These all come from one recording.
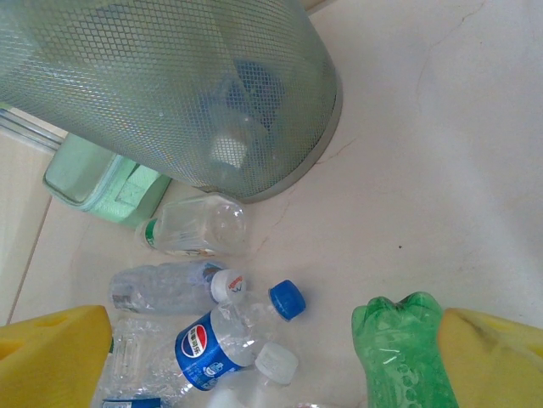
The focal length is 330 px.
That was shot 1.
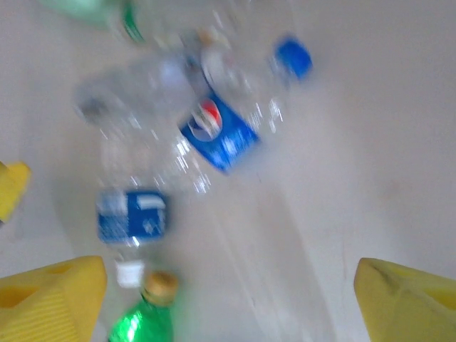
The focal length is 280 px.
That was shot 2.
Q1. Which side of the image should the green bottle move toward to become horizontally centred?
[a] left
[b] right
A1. [b]

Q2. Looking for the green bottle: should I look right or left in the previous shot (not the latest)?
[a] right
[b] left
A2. [a]

